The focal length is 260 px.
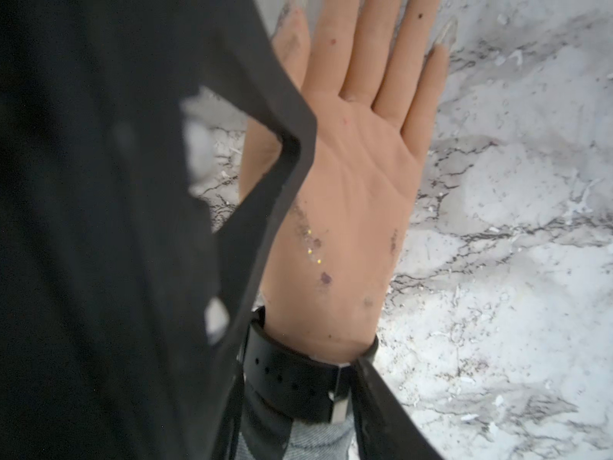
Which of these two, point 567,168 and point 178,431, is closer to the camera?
point 178,431

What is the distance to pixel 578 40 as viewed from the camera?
0.492 feet

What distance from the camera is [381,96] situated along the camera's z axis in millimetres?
116

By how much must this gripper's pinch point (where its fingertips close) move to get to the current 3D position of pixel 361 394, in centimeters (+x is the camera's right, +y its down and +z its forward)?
(2.4, 0.2, -0.7)

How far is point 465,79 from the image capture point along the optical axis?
14.4 centimetres

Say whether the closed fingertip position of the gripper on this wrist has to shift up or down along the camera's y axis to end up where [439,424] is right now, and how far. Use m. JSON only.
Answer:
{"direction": "down", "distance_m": 0.069}

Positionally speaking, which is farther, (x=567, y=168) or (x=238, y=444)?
(x=567, y=168)

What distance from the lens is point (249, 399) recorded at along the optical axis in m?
0.100

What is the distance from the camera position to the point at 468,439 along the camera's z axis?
0.180 m

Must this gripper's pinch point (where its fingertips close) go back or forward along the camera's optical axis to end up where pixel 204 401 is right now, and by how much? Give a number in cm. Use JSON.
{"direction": "back", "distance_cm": 5.8}

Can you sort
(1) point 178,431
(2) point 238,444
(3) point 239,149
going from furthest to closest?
(3) point 239,149, (2) point 238,444, (1) point 178,431

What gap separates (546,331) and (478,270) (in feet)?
0.213

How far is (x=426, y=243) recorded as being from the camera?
155 mm

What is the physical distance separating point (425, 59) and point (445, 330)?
0.465 ft

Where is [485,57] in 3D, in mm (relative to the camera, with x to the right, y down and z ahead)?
(96, -86, 144)

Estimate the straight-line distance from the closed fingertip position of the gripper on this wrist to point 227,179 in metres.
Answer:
0.091

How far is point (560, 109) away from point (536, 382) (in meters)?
0.160

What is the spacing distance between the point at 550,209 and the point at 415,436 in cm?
16.5

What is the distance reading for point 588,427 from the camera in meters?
0.192

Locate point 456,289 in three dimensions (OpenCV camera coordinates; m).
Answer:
(0.090, 0.033, 0.162)

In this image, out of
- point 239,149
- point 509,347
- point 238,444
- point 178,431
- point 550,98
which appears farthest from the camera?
point 509,347

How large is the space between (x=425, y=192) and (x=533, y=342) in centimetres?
12.0

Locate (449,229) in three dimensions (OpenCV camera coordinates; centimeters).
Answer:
(8.3, 0.0, 15.5)

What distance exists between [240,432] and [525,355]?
0.183m

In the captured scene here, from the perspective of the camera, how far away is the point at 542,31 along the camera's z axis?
0.479ft

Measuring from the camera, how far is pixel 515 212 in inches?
6.28
